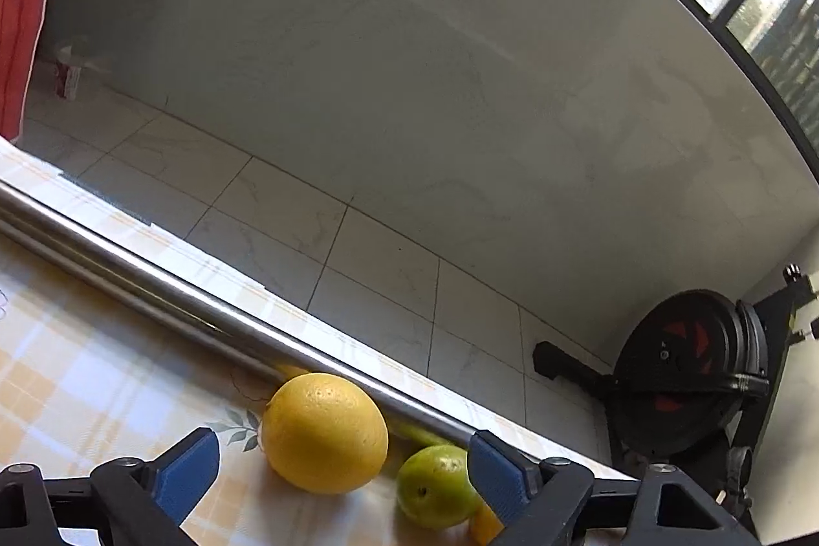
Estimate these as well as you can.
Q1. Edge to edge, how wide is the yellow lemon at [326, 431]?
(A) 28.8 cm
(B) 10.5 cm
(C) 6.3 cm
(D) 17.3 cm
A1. (C) 6.3 cm

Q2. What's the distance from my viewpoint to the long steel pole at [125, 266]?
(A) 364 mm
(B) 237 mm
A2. (B) 237 mm

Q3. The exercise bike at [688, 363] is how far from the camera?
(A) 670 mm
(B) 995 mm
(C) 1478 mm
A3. (B) 995 mm

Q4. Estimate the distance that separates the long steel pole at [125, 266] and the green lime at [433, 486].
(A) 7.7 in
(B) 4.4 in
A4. (A) 7.7 in

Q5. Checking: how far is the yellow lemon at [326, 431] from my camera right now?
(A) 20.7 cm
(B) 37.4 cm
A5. (A) 20.7 cm

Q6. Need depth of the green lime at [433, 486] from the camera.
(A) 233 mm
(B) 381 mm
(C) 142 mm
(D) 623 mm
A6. (A) 233 mm

